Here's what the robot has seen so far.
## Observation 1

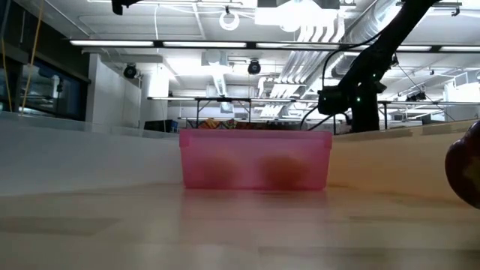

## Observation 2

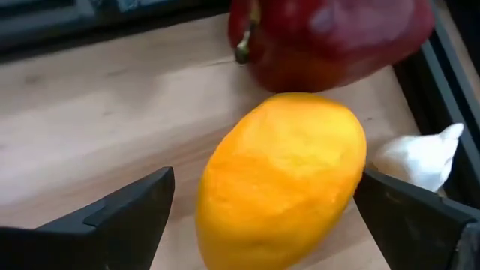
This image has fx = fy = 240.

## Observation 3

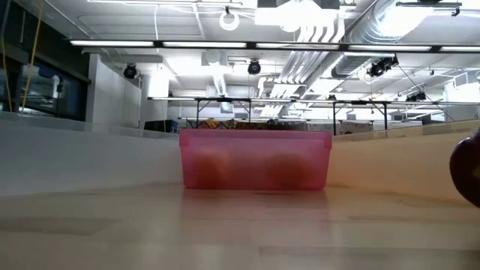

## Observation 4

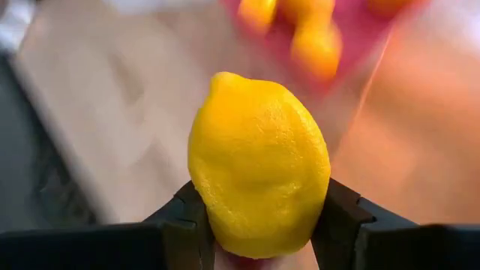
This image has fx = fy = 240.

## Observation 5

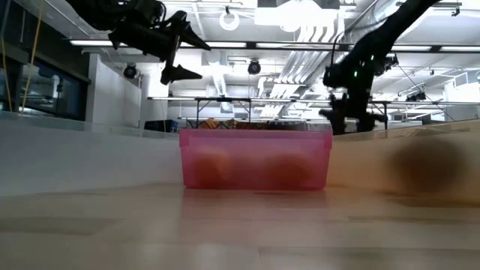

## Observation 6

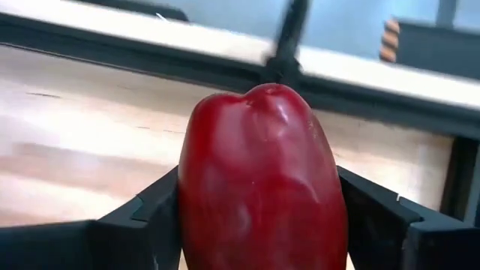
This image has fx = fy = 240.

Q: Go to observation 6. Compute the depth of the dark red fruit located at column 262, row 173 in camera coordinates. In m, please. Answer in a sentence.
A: The dark red fruit located at column 262, row 173 appears at a camera distance of 0.073 m.
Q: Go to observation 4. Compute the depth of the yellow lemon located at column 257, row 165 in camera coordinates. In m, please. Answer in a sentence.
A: Looking through the camera, the yellow lemon located at column 257, row 165 is about 0.077 m away.
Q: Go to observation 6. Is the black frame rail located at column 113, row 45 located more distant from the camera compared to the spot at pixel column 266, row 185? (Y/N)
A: Y.
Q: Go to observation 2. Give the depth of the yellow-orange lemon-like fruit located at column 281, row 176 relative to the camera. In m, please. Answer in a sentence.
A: The depth at the yellow-orange lemon-like fruit located at column 281, row 176 is 0.079 m.
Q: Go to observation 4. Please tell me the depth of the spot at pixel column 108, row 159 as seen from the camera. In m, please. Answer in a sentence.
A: The spot at pixel column 108, row 159 lies at roughly 0.307 m from the camera.
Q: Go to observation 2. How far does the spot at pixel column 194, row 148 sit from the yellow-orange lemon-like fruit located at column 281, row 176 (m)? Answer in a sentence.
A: A straight line from the yellow-orange lemon-like fruit located at column 281, row 176 to the spot at pixel column 194, row 148 would be 0.058 m long.
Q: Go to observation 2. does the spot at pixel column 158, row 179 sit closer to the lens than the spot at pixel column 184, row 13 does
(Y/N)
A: Y.
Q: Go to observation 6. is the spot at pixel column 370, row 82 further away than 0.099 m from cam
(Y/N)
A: Y.
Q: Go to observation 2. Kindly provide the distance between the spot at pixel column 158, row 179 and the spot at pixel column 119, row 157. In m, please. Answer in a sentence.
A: In the real scene, the spot at pixel column 158, row 179 and the spot at pixel column 119, row 157 are separated by 0.039 m, point to point.
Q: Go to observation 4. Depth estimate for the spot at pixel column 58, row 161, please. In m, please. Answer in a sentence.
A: The spot at pixel column 58, row 161 appears at a camera distance of 0.312 m.
